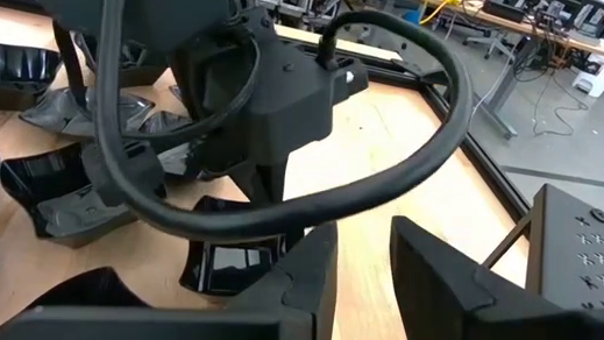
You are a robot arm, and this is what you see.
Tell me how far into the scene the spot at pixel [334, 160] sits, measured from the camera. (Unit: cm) About 45.1 centimetres from the camera.
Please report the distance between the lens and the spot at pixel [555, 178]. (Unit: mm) That's 2497 millimetres.
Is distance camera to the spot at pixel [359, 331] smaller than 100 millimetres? No.
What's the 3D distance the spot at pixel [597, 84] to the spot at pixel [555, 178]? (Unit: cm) Around 198.3 centimetres.
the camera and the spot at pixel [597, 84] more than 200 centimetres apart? Yes.
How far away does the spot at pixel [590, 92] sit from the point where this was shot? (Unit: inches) 153.4 inches.
